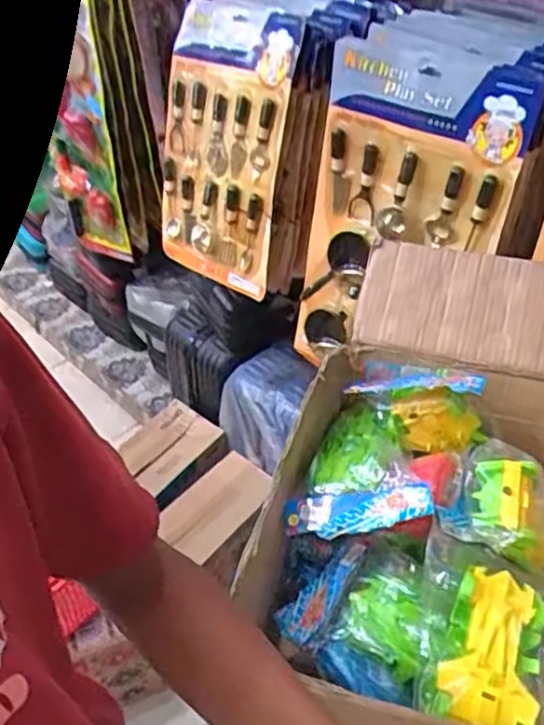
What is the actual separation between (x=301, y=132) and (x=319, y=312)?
0.884 ft

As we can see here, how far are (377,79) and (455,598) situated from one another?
651 mm

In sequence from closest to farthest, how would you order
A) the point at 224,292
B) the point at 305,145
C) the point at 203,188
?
the point at 305,145 < the point at 203,188 < the point at 224,292

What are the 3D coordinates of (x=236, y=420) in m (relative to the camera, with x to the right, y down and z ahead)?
(-0.078, 0.127, 1.458)

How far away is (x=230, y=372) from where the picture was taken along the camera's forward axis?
145.8 cm

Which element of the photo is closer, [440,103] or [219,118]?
[440,103]

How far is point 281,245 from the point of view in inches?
45.22

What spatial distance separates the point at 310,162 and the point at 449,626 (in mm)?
673

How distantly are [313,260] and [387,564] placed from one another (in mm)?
503

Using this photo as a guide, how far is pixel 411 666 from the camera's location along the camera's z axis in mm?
644

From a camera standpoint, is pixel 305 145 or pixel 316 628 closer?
pixel 316 628

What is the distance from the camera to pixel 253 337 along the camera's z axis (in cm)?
141.1

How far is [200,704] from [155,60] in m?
1.466

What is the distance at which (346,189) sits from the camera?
964 millimetres

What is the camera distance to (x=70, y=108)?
1.399 m

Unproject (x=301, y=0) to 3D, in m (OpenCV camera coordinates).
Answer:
(0.044, -0.540, 1.017)

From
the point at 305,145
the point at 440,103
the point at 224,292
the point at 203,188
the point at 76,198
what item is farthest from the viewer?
the point at 76,198

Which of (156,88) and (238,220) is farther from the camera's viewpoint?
(156,88)

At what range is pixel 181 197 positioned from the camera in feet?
3.881

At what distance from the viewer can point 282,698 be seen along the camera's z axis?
1.280 ft

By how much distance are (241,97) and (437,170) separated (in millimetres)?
342

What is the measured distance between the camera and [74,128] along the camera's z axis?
1439 millimetres

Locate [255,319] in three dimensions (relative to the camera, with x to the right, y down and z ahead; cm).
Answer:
(-3.4, -9.0, 139.7)
